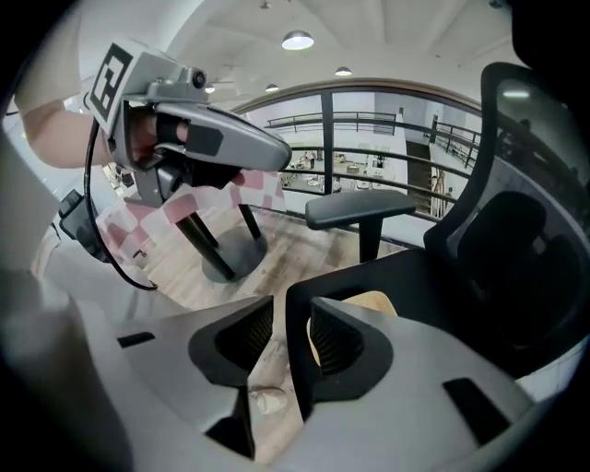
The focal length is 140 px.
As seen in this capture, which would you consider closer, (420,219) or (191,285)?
(420,219)

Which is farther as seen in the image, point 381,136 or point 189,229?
point 381,136

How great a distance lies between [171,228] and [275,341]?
1.954m

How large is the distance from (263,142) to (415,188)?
3.327ft

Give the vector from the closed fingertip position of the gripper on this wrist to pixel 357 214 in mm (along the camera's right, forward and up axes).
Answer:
(121, 120, 82)

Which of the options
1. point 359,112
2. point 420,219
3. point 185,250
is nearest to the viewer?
point 420,219

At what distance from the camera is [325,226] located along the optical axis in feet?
0.747

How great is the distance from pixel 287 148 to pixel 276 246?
98.6 centimetres

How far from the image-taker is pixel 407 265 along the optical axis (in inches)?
12.52

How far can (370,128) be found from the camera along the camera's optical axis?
15.102 feet

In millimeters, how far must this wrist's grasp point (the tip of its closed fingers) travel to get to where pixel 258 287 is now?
814

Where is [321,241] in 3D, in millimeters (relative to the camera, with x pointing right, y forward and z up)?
(228, 1031, -73)

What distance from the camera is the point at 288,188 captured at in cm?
127.0

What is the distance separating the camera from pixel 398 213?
0.768 ft

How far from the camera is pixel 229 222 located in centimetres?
140.8

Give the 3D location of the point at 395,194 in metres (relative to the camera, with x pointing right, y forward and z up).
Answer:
(0.230, 0.263, 0.080)

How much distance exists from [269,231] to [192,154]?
3.694 ft

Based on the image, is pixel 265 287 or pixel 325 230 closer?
pixel 265 287

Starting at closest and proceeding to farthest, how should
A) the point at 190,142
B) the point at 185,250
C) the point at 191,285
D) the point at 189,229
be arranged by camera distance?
the point at 190,142
the point at 189,229
the point at 191,285
the point at 185,250

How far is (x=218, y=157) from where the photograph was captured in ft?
0.285

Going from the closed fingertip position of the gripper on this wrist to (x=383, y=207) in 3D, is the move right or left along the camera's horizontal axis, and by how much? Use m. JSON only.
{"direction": "right", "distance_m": 0.180}

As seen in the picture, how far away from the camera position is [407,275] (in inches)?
11.75

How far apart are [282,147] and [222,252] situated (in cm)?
117.3

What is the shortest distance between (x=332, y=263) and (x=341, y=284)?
1.939 ft

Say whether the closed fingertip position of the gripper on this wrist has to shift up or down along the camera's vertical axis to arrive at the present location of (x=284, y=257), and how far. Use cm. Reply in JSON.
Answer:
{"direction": "down", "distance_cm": 13.3}

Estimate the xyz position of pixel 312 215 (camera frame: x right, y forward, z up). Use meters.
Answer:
(0.037, 0.234, 0.027)

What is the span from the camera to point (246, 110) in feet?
2.858
